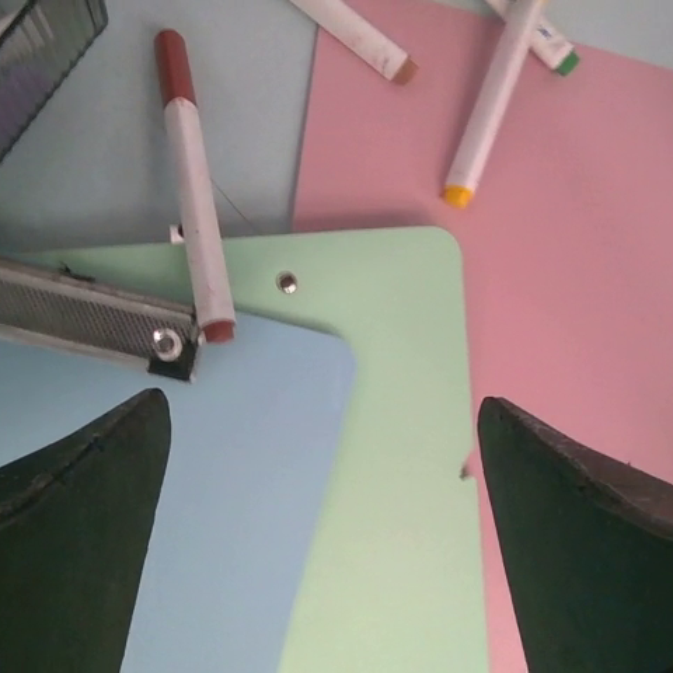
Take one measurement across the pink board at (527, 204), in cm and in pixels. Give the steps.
Real span ≈ 15.2 cm
Opposite edges: (473, 394), (564, 79)
Span in pixels = √((564 − 473)² + (394 − 79)²) = 328 px
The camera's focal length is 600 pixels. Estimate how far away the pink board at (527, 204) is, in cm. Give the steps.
Distance from the camera = focal length × real span ÷ span in pixels = 600 × 15.2 ÷ 328 = 27.8 cm
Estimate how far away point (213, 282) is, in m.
0.216
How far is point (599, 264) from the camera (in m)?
0.281
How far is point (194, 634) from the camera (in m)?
0.236
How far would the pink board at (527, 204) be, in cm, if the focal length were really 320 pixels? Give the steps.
Distance from the camera = focal length × real span ÷ span in pixels = 320 × 15.2 ÷ 328 = 14.8 cm
